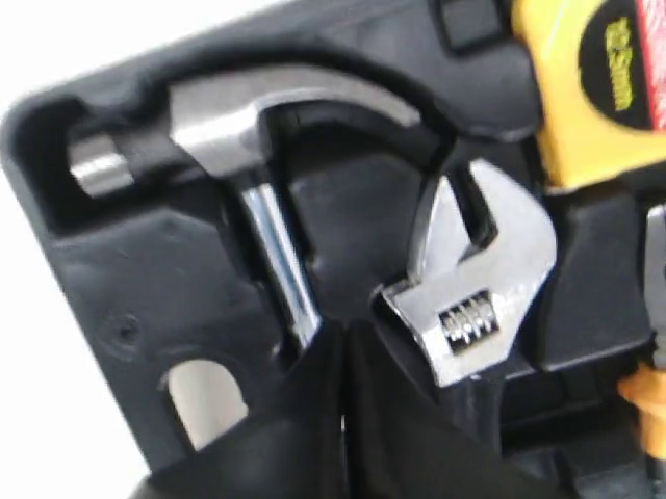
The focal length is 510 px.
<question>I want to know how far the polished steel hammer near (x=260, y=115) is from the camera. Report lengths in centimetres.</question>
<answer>13.6 cm, roughly.</answer>
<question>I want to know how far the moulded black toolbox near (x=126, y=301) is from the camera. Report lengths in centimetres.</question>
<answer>14.7 cm, roughly.</answer>
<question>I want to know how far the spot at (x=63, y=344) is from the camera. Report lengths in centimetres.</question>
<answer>18.2 cm, roughly.</answer>
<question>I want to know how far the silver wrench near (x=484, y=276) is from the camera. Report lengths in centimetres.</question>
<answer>14.4 cm, roughly.</answer>
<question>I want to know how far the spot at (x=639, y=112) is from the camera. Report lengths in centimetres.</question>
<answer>13.1 cm, roughly.</answer>
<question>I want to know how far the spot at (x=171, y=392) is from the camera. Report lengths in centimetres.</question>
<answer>15.7 cm, roughly.</answer>
